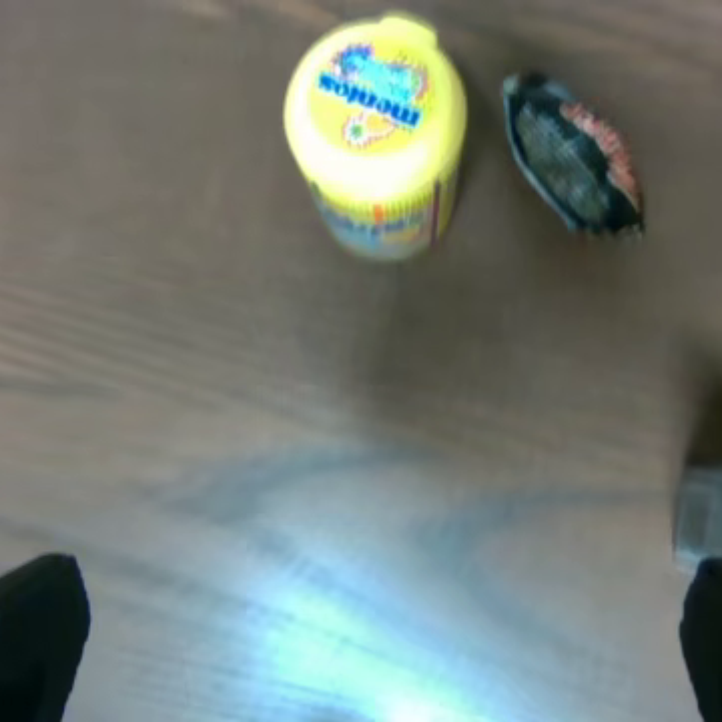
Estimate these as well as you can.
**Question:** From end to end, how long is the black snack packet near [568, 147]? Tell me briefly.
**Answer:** close to 8.4 centimetres

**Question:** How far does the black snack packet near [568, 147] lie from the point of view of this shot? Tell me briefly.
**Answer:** Roughly 26.8 centimetres.

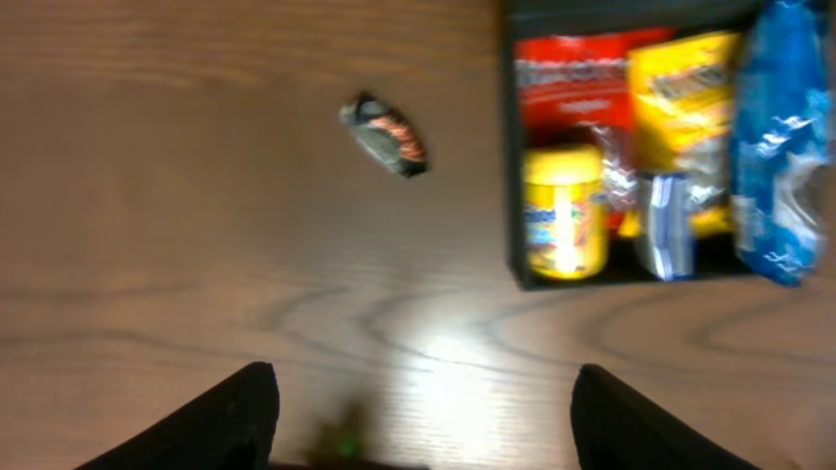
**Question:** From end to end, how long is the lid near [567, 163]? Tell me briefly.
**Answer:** close to 4.8 centimetres

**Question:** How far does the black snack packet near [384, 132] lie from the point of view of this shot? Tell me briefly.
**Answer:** Roughly 34.7 centimetres.

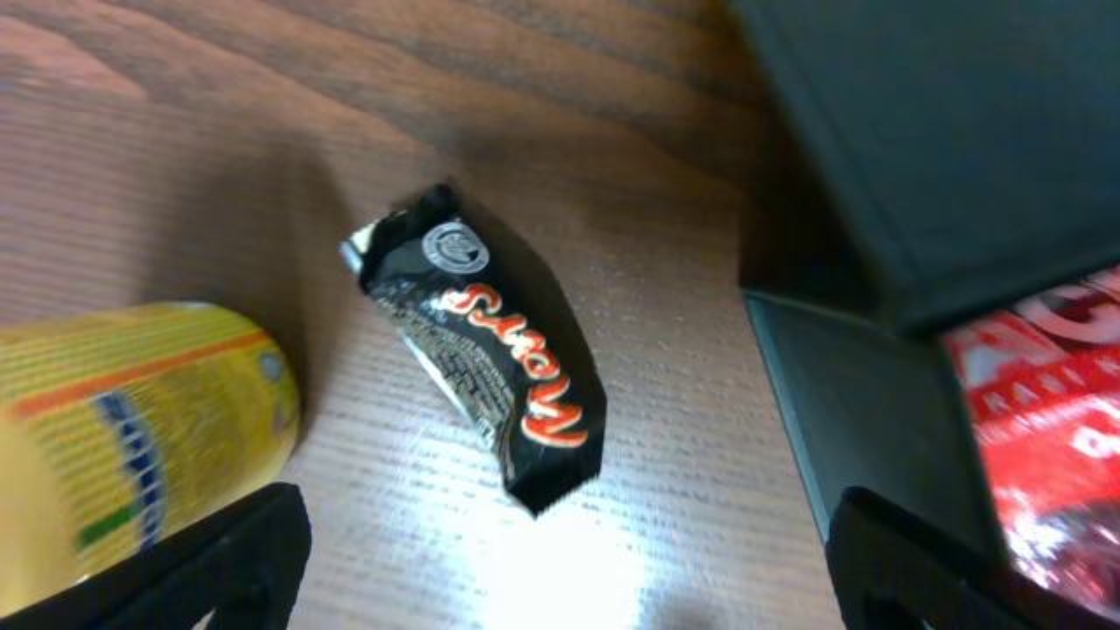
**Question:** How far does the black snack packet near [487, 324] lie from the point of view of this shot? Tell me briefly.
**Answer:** Roughly 13.2 centimetres.

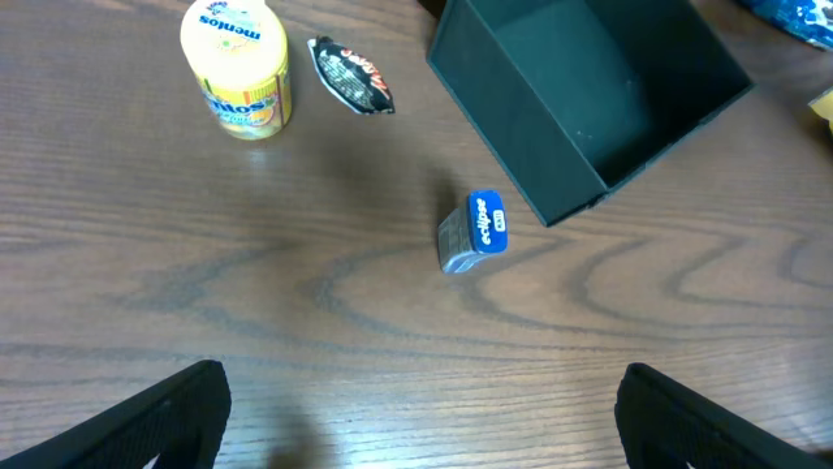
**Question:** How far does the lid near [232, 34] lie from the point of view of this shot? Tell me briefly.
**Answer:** Roughly 23.1 centimetres.

